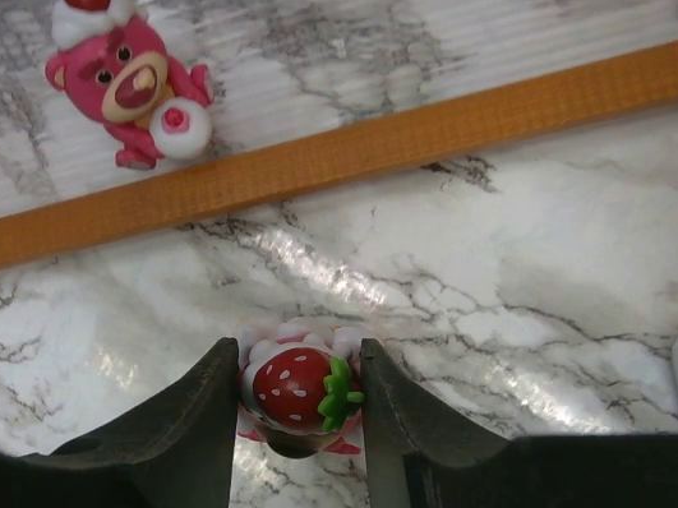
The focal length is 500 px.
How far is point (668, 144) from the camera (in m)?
0.191
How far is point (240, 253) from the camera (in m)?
0.213
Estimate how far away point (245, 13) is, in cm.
22.7
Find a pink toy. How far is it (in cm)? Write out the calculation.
Position in the image: (115, 69)
Opposite edges: (88, 117), (160, 37)
Size in pixels = √((160 − 88)² + (117 − 37)²) = 108 px
Actual size ≈ 3.6 cm
Distance from the camera = focal length × actual size / size in pixels = 500 × 3.6 / 108 = 16.7 cm
